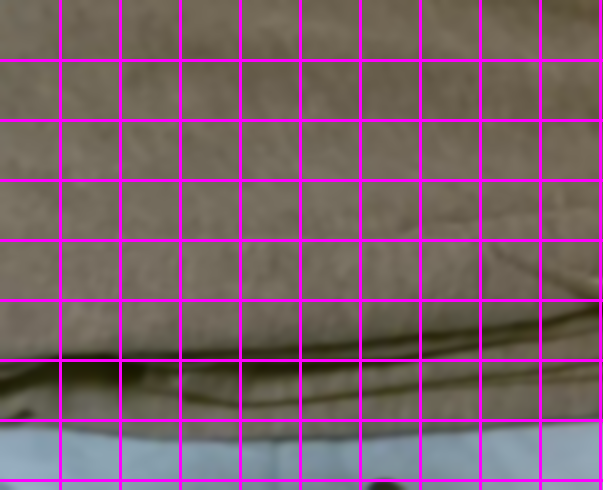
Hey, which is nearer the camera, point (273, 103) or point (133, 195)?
It's point (133, 195).
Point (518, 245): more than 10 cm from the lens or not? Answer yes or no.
Yes.
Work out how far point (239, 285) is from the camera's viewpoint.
17.3 cm.
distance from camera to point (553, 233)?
It's roughly 19.5 cm from the lens.
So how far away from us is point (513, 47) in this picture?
24.7 cm from the camera.
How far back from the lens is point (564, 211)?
I'd say 20.1 cm.
